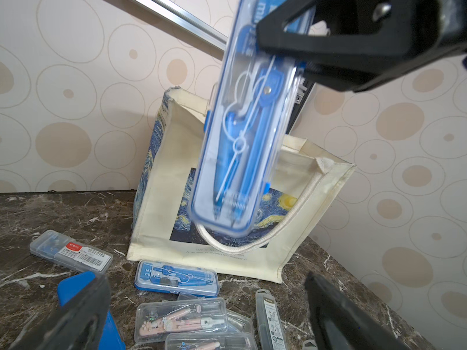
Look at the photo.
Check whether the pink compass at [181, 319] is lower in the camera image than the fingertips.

yes

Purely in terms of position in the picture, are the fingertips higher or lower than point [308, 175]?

lower

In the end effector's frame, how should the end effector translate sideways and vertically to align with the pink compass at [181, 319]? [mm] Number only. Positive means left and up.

39, -225

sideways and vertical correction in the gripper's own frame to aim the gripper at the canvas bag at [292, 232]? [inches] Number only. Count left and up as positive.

-7.4, -8.4

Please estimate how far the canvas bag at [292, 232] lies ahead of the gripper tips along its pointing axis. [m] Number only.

0.268

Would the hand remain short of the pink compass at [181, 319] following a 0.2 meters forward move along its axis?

no

